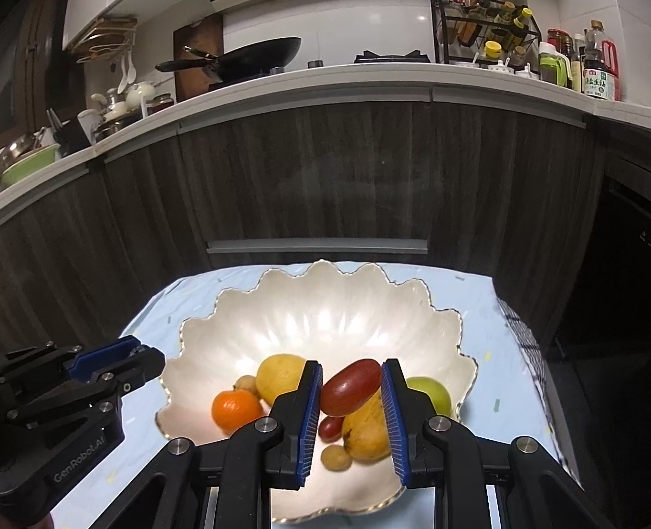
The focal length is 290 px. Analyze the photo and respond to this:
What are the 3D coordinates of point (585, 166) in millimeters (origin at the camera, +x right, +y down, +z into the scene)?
(554, -234, 427)

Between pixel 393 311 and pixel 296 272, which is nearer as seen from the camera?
pixel 393 311

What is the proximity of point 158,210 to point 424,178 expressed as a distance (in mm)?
707

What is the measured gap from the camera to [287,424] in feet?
0.244

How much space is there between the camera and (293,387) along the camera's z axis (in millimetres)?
220

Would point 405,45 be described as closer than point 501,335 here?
No

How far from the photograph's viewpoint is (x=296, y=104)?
0.538 meters

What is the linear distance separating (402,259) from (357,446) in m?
0.522

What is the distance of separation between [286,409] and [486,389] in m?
0.238

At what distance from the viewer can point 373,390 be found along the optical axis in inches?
4.24

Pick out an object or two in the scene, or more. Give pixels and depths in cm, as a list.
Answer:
- bowl [328,297]: 34.5 cm
- red oval fruit [350,387]: 10.5 cm

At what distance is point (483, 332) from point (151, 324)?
457 mm

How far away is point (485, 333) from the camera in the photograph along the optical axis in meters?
0.295

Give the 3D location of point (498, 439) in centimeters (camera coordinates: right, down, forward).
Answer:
(14.6, 14.8, 18.7)

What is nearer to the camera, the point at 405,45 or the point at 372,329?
the point at 372,329

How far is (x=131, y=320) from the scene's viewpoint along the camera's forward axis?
2.895 feet

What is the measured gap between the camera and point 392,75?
450 millimetres

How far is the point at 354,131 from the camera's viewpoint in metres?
0.544
